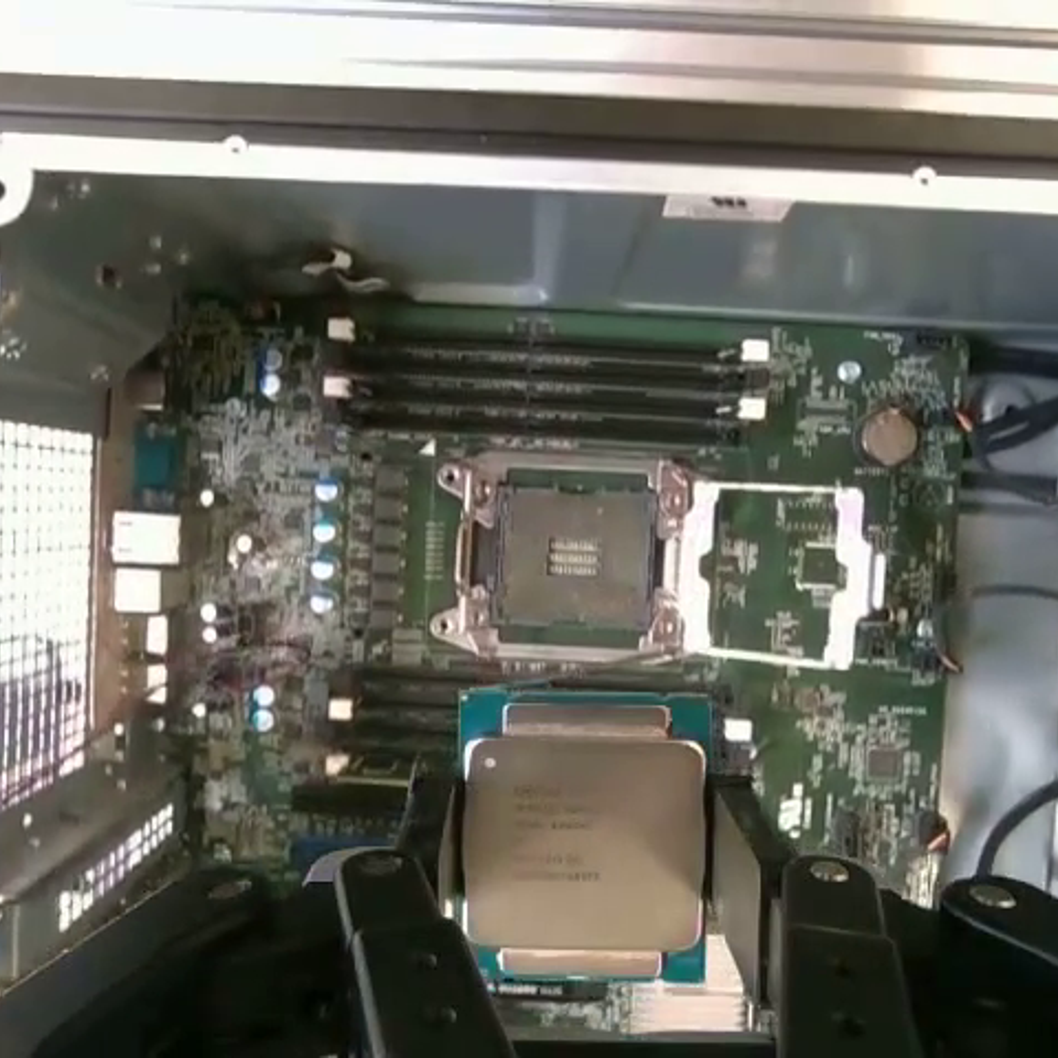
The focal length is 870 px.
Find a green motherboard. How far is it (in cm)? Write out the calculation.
Location: (845, 730)
Edges: (201, 586), (935, 607)
Apparent size = √((935 − 201)² + (607 − 586)²) = 734 px
Actual size ≈ 27.5 cm
Distance = focal length × actual size / apparent size = 870 × 27.5 / 734 = 32.6 cm
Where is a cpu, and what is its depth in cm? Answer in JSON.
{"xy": [585, 847], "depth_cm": 15.1}
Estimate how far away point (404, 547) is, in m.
0.324
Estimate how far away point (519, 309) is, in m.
0.323
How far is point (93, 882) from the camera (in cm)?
26.1
